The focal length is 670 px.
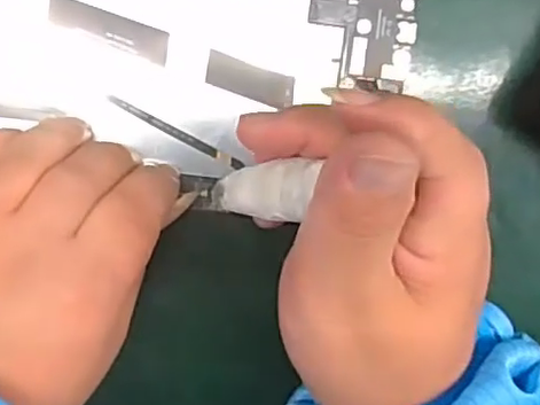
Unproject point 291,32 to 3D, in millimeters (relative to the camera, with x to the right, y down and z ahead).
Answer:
(7, -64, 249)

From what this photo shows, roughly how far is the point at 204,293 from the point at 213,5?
118 mm

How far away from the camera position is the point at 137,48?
23.8 centimetres

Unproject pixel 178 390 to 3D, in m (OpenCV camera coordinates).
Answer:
(-0.038, 0.074, 0.279)

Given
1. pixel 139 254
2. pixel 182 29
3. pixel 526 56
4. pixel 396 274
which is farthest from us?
pixel 526 56

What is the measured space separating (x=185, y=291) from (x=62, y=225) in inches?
3.69

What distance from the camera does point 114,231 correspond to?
0.20 meters

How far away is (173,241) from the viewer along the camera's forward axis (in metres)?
0.28

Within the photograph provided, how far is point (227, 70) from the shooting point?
0.25 m

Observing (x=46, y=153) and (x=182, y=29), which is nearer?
(x=46, y=153)

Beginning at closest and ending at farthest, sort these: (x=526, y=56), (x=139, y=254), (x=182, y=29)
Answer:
(x=139, y=254) < (x=182, y=29) < (x=526, y=56)

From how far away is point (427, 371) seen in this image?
197mm

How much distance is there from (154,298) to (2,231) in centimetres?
9.7

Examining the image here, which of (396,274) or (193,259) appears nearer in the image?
(396,274)

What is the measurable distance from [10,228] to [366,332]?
105mm

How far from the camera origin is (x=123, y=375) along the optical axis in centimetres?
27.5

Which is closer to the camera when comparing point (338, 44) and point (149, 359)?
point (338, 44)

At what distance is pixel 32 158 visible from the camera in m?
0.20

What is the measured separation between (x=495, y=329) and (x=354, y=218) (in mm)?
95

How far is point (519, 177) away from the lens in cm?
28.7

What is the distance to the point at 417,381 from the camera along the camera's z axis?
19.9 centimetres

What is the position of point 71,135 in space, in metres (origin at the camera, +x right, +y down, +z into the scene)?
(-0.067, -0.022, 0.218)
